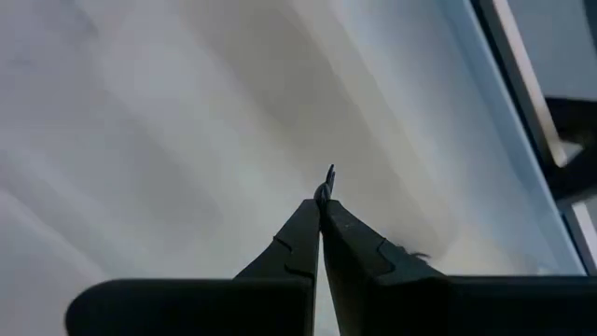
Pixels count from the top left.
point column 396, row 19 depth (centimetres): 14
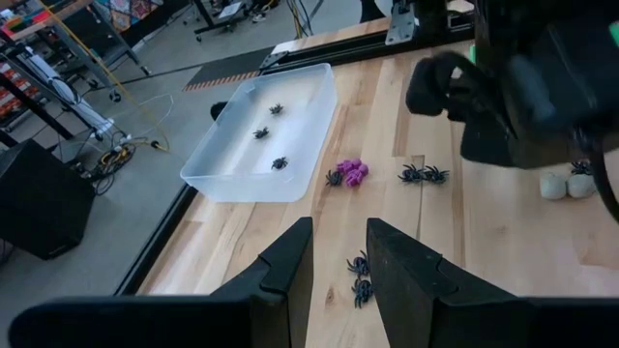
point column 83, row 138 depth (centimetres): 311
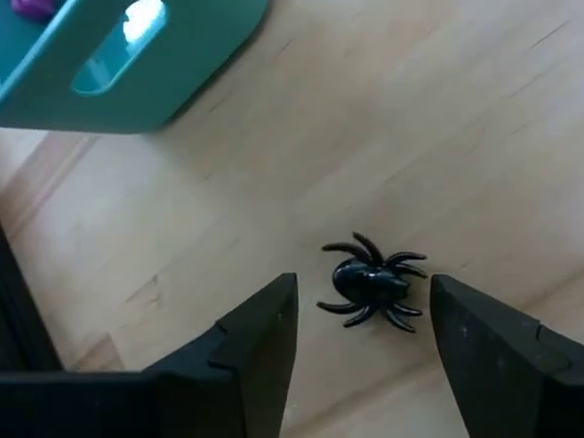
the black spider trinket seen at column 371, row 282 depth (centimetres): 11
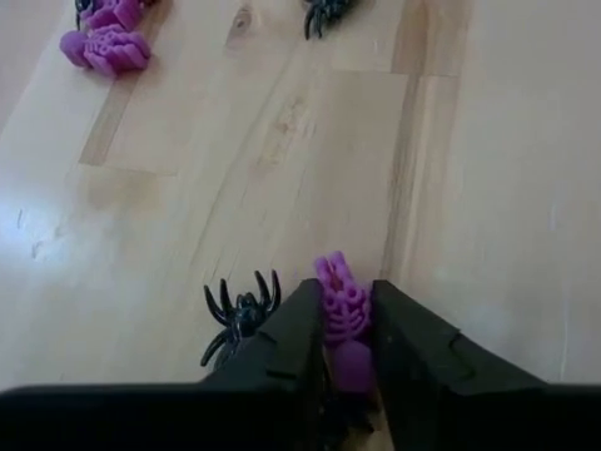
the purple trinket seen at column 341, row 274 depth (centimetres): 10
